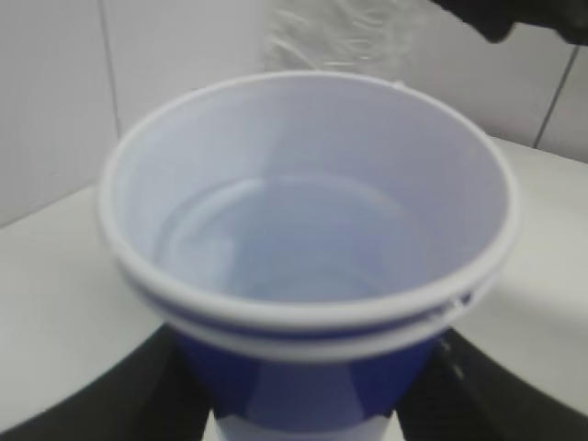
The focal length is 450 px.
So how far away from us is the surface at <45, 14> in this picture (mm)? I'd estimate 328 mm.
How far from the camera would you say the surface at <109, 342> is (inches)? 10.5 in or so.
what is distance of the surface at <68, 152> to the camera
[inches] Roughly 15.0 in from the viewpoint.
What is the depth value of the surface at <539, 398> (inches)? 2.8 in.
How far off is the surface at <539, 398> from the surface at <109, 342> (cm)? That's roughly 25.0 cm.
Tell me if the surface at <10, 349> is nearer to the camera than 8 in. no
